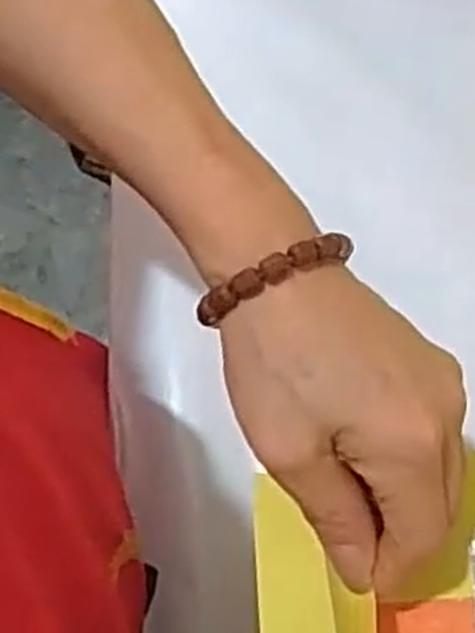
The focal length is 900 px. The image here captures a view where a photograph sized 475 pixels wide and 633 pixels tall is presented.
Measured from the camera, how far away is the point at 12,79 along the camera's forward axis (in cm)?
30.6

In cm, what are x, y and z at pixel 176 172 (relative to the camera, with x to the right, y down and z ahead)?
(-1.8, -4.4, 27.8)

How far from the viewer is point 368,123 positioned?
507 millimetres

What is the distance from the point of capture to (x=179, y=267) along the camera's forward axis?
0.454 meters

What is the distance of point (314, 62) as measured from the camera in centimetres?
51.4

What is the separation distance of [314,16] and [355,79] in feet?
0.146

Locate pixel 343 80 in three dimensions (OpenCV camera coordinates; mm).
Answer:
(61, -136, 510)

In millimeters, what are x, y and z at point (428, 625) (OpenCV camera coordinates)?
(67, 107, 315)

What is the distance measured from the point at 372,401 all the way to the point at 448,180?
0.268m

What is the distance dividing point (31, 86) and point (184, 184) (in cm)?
6.8

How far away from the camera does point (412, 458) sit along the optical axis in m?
0.258

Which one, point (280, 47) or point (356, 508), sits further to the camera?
point (280, 47)

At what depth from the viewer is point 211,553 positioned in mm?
418

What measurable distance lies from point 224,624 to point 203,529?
4.2 cm

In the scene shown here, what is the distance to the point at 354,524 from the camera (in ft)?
0.919

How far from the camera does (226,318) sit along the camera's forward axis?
278mm

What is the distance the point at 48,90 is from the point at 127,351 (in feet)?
0.588

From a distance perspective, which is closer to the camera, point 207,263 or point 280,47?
point 207,263

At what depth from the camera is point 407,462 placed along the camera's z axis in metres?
0.258

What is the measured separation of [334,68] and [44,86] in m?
0.253
